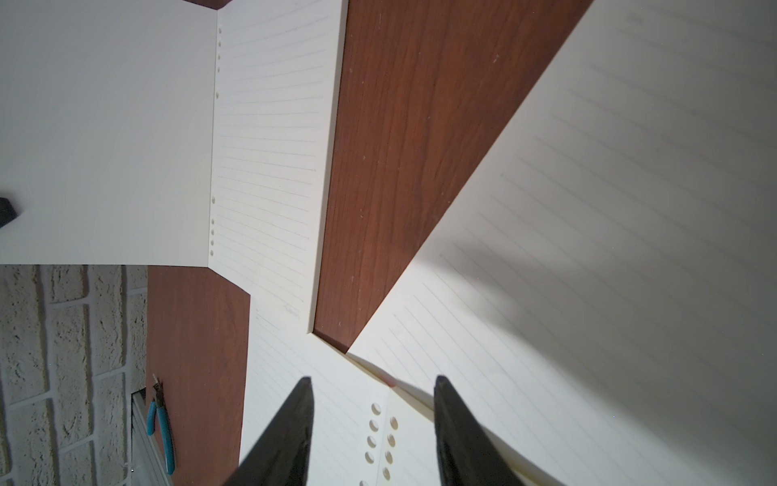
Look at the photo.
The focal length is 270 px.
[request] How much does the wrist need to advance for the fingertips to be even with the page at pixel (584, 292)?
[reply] ~1.2 cm
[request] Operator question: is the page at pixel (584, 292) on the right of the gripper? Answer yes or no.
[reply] yes
